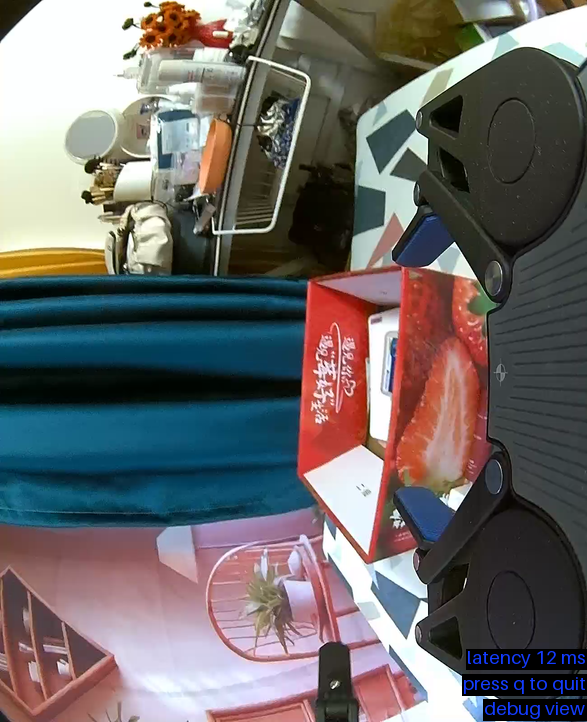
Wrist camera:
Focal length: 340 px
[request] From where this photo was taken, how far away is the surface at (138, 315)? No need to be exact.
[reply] Approx. 535 millimetres
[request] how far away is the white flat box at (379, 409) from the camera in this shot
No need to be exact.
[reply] Approx. 464 millimetres
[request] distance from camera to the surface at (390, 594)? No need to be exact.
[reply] Approx. 486 millimetres
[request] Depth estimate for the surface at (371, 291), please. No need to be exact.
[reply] Approx. 411 millimetres
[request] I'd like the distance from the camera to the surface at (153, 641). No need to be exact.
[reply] Approx. 657 millimetres
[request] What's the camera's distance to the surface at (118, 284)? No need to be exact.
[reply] Approx. 547 millimetres
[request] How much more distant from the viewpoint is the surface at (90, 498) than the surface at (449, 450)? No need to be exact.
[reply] Approx. 143 millimetres
